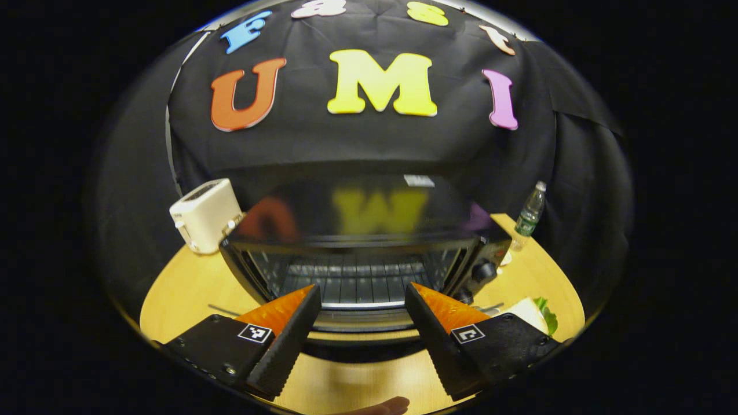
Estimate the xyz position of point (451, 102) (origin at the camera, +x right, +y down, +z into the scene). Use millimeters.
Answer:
(269, -390, 466)

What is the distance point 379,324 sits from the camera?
22.2 cm

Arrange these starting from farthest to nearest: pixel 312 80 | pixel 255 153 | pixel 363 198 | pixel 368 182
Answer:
pixel 255 153, pixel 312 80, pixel 368 182, pixel 363 198

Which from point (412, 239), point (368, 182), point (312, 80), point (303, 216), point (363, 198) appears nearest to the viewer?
point (412, 239)

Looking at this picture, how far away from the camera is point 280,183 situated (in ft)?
1.752

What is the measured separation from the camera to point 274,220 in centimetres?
18.5

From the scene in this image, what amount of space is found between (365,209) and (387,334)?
206 millimetres

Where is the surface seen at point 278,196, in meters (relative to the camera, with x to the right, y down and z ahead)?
(-0.131, -0.019, 0.247)

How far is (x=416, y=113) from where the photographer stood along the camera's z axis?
47.8 centimetres

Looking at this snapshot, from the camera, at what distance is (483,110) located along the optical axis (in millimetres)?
463

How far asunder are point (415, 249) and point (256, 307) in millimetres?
290

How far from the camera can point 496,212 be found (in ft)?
2.127

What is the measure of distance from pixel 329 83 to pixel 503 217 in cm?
74.0

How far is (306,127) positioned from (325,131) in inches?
2.31

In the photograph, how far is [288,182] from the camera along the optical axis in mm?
535

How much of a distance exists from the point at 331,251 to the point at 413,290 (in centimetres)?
7.6

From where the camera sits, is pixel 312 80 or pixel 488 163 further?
pixel 488 163

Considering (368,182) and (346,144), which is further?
(346,144)

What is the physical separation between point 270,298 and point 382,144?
50.6 cm

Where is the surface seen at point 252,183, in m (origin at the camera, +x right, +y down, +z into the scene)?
(-0.386, -0.092, 0.525)

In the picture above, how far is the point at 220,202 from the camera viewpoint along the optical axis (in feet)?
1.291

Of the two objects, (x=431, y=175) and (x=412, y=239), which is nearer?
(x=412, y=239)

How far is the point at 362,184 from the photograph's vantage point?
11.08 inches
